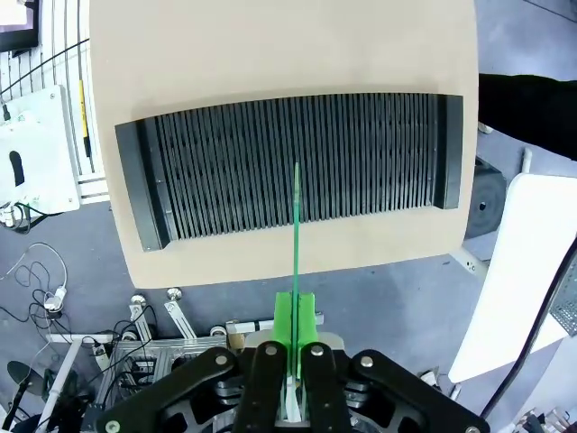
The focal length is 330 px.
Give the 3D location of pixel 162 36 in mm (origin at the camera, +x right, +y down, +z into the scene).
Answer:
(-167, -252, 358)

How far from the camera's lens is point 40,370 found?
63.44 inches

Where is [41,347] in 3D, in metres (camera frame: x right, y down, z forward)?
(-1.593, 0.790, 1.539)

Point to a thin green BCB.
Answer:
[296, 226]

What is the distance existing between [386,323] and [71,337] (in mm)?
1882

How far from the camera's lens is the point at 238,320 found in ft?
5.40

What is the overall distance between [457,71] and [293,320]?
49.7cm

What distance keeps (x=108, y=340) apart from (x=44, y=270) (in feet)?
1.73

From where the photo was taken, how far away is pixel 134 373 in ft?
4.48

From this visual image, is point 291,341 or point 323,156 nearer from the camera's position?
point 291,341

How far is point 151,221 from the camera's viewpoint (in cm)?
40.8

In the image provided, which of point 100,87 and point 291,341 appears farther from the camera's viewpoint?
point 100,87

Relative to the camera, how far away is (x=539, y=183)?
1.804 ft

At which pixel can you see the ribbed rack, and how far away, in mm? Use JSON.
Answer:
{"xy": [226, 166], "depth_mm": 420}

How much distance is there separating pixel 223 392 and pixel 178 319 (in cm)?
153.7

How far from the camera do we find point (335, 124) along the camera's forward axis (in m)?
0.42

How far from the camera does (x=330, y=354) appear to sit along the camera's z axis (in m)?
0.10

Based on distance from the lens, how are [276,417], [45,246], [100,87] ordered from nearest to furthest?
1. [276,417]
2. [100,87]
3. [45,246]

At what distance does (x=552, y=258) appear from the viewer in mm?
648
